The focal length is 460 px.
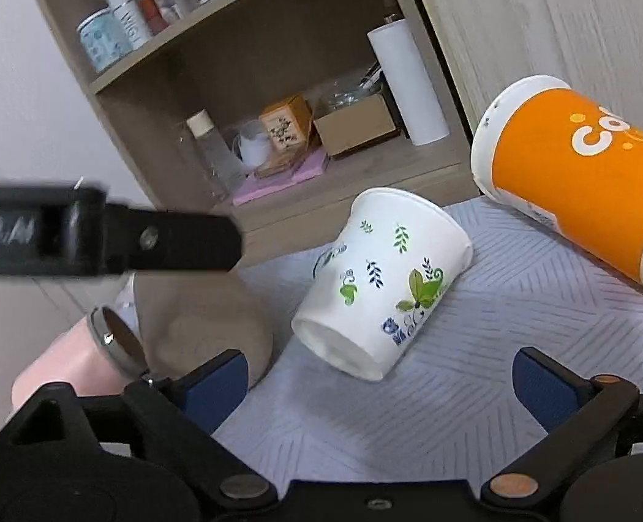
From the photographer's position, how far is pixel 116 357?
29.3cm

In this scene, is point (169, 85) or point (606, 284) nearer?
point (606, 284)

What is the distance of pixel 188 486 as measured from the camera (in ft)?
0.201

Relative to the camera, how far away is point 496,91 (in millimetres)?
440

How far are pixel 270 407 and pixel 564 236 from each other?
183 mm

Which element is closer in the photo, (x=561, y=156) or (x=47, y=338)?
(x=561, y=156)

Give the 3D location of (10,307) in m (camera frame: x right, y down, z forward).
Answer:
(-0.971, 0.145, 1.168)

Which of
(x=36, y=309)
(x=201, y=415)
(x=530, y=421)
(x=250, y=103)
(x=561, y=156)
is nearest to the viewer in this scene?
(x=201, y=415)

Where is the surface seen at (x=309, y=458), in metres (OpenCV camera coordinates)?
(-0.008, 0.094, 0.203)

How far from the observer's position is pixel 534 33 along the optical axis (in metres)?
0.390

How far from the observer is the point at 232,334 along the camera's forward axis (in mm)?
236

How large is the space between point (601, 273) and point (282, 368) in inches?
7.31

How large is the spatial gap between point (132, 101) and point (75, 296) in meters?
0.955

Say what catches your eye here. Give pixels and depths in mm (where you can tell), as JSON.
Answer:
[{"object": "orange cup", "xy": [604, 189], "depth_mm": 171}, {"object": "pink tumbler", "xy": [71, 366], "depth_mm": 286}, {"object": "pale patterned cloth", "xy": [506, 379]}]

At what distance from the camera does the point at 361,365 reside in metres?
0.217

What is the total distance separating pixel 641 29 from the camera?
1.145ft

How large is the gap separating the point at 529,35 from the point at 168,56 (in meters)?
0.663

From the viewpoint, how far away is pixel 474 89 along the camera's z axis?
0.445 meters
